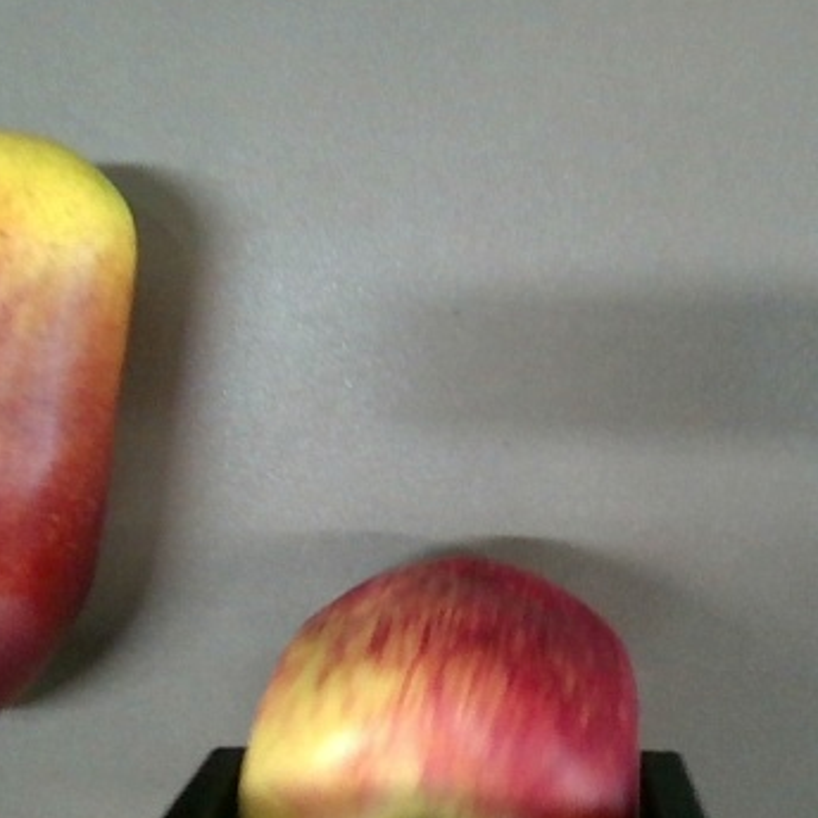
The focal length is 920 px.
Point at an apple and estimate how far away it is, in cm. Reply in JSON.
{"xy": [438, 771], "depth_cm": 12.3}
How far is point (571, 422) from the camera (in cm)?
19.1
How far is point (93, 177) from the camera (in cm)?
16.3
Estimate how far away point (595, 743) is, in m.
0.131
